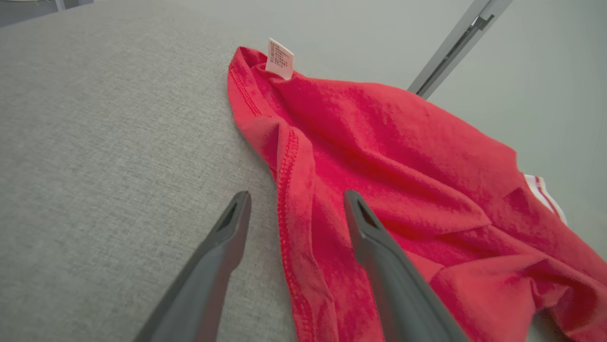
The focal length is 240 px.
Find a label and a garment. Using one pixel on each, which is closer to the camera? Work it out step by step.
Label: pixel (280, 59), depth ≈ 19.5 cm
Garment: pixel (403, 142), depth ≈ 16.7 cm
Comparison: 16.7 < 19.5
Closer to the camera: garment
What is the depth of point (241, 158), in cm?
16.7
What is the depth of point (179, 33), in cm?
25.8
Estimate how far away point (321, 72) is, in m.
0.31
